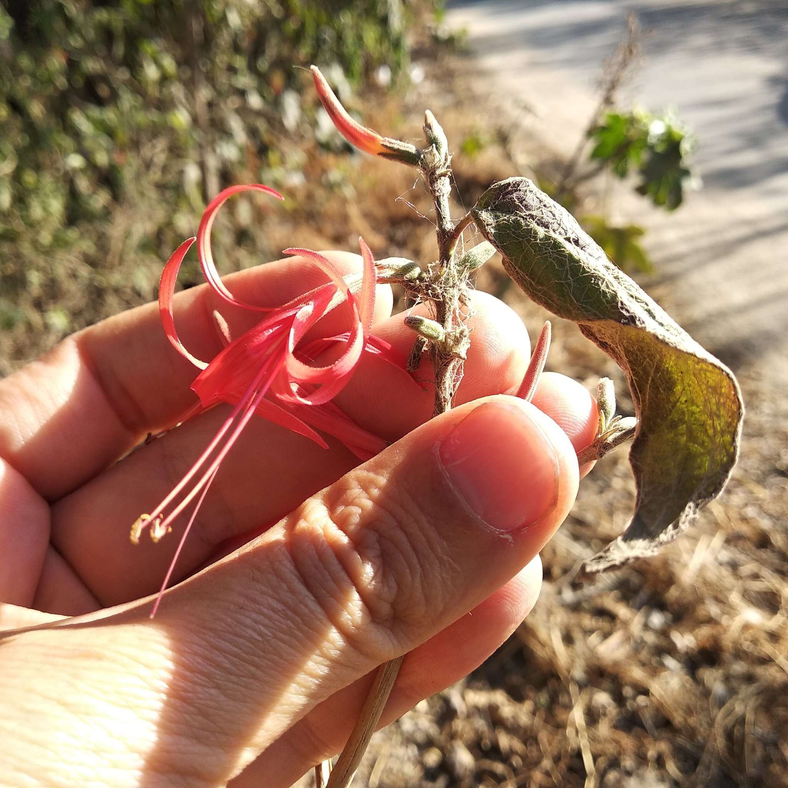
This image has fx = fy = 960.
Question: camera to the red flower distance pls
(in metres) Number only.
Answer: 0.135

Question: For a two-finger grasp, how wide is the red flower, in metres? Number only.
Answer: 0.038

